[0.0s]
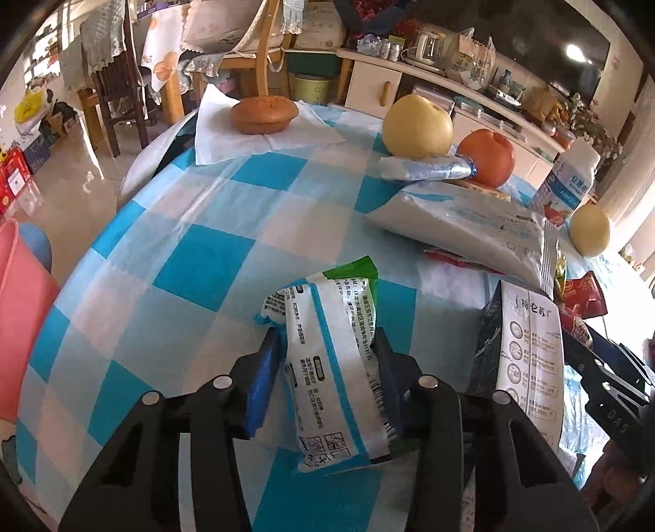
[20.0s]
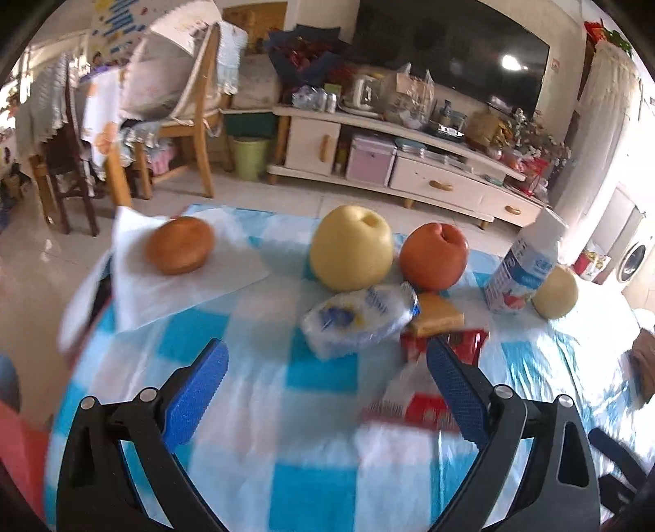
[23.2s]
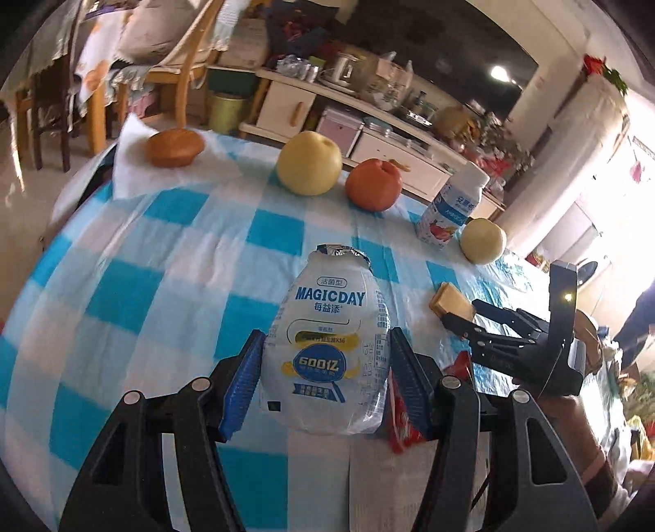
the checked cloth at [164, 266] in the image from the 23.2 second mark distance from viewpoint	16.7 cm.
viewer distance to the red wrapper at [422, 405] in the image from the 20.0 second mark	13.4 cm.
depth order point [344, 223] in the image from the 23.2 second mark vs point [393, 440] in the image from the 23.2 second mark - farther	Point [344, 223] in the image from the 23.2 second mark.
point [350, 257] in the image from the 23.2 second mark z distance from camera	12.7 cm.
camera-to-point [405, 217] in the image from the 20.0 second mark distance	125.3 cm.
